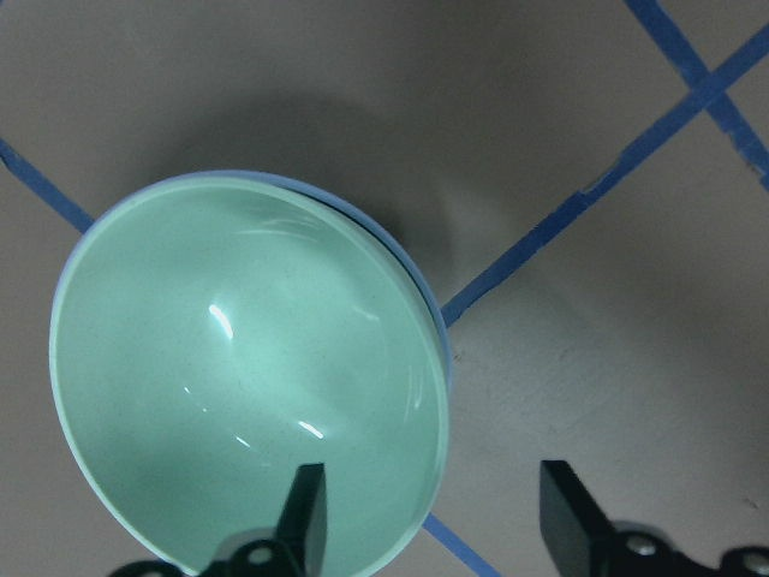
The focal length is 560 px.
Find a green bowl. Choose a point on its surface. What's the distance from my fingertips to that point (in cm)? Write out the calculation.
Where the fingertips would meet: pixel (430, 490), depth ≈ 16.0 cm
Green bowl: pixel (246, 333), depth ≈ 26.4 cm
Ahead = object depth − fingertip depth = 26.4 − 16.0 = 10.4 cm
Right of the fingertips ≈ -7.9 cm
Down from the fingertips ≈ -3.7 cm
Distance = √(ahead² + right² + down²) = √(10.4² + (-7.9)² + (-3.7)²) = 13.6 cm
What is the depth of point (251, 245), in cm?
24.8
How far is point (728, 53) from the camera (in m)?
0.23
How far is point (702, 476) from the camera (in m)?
0.29
